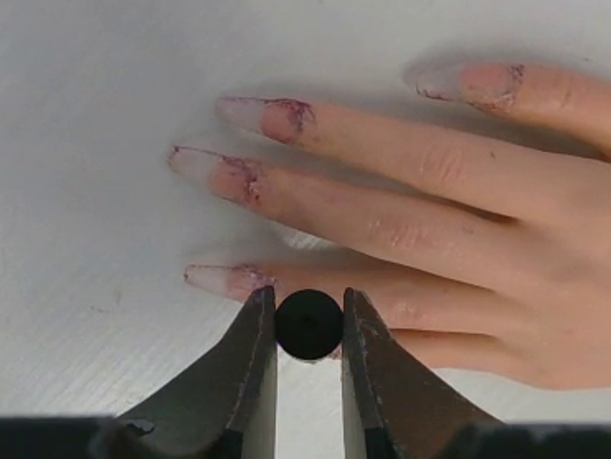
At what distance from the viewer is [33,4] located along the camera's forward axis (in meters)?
0.152

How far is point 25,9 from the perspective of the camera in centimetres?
15.2

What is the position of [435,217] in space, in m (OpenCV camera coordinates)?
(0.033, -0.003, 0.162)

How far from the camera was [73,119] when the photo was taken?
16.1 cm

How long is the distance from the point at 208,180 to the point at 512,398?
12.4cm

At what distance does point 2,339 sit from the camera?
0.556ft

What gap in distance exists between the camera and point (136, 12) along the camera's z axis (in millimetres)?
158

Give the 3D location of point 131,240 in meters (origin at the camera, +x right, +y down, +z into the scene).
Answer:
(-0.046, 0.003, 0.171)

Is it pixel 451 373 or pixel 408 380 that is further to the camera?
pixel 451 373

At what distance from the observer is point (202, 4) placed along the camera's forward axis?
161mm

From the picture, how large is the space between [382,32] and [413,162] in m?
0.039

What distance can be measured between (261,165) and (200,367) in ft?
0.253

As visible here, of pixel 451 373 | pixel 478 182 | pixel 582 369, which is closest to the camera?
pixel 478 182

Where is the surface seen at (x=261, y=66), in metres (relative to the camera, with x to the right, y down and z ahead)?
(-0.011, -0.042, 0.168)

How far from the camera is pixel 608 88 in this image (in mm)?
173

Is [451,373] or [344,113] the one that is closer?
[344,113]

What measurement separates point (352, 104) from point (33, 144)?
0.082m

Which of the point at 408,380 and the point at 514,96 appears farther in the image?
the point at 514,96

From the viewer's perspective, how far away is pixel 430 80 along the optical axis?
6.91 inches

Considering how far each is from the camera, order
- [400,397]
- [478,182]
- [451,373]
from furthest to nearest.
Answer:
1. [451,373]
2. [478,182]
3. [400,397]

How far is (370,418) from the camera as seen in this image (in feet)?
0.256

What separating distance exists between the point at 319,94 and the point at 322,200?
3.1cm

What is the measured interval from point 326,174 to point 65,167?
0.067 meters
